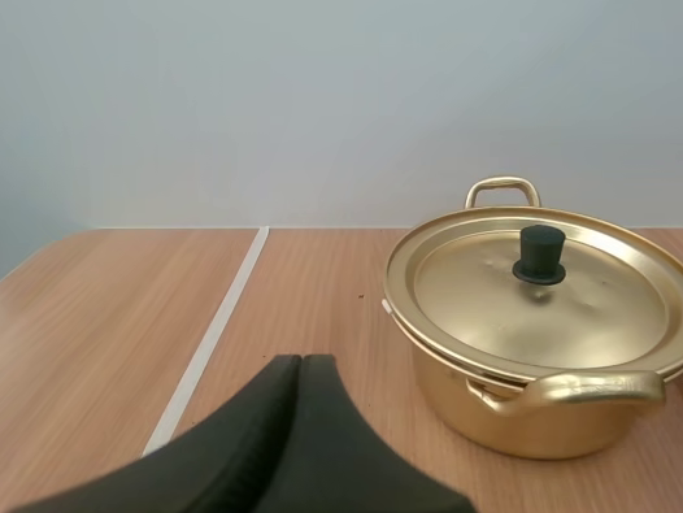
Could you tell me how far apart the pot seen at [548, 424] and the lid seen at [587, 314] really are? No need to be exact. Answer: Straight line: 6 centimetres.
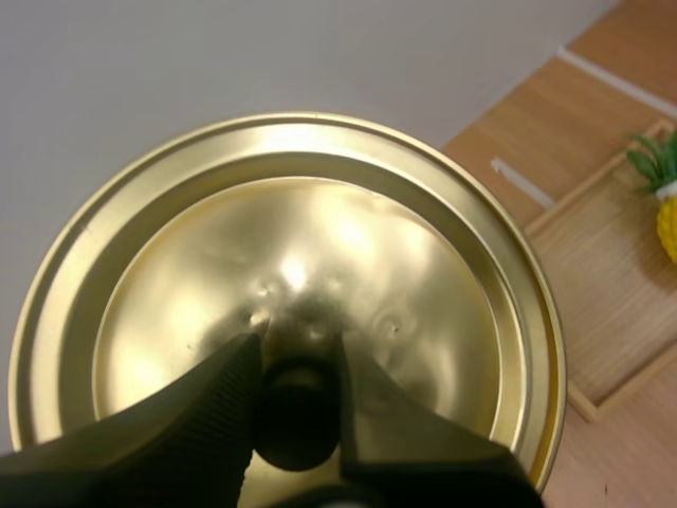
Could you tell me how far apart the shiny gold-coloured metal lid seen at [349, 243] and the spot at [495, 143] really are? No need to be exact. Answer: Straight line: 39 centimetres.
